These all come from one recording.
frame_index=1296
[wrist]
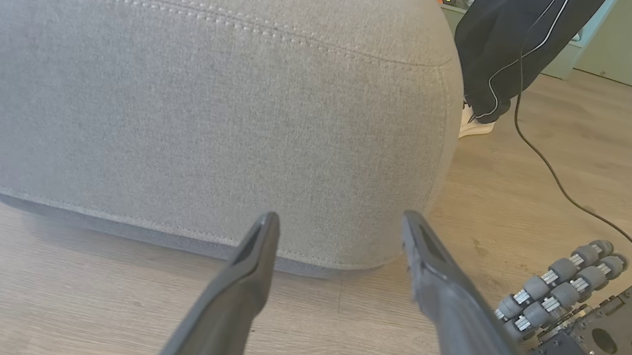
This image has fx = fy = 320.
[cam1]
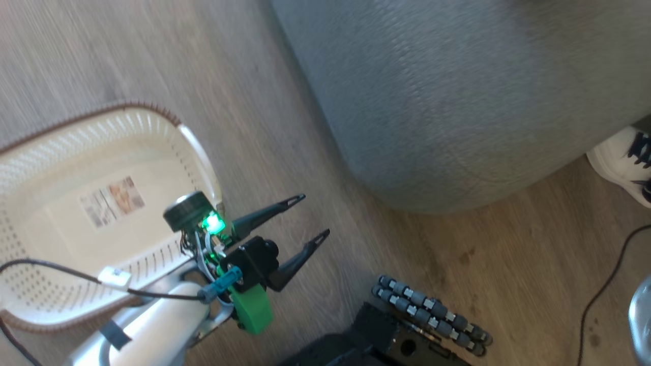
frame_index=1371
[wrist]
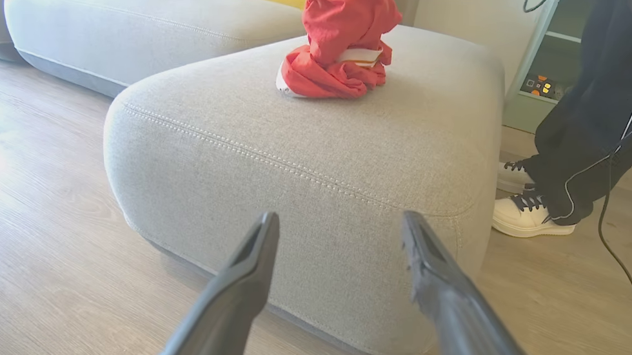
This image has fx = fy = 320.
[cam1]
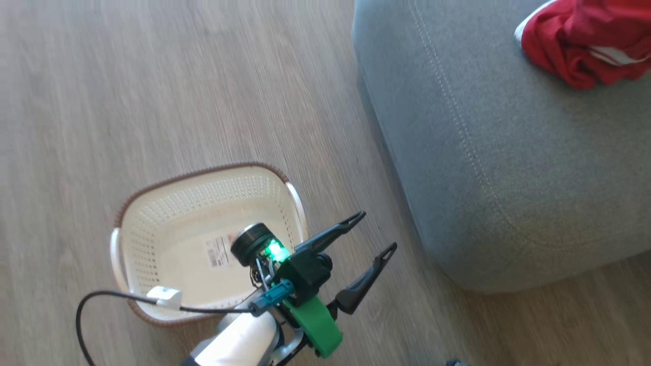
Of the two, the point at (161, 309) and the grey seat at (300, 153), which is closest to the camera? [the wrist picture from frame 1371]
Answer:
The grey seat at (300, 153).
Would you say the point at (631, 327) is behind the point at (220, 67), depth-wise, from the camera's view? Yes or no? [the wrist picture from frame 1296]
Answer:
Yes.
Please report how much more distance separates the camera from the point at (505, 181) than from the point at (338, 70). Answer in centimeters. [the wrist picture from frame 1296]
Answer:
Approx. 51.8 cm.
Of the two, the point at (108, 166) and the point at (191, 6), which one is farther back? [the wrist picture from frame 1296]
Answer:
The point at (108, 166).
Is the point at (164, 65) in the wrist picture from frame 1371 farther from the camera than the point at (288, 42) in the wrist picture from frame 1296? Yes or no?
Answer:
Yes.
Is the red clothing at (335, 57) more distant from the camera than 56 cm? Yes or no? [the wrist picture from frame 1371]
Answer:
No.
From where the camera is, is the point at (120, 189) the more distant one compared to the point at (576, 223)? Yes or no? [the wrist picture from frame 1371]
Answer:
No.
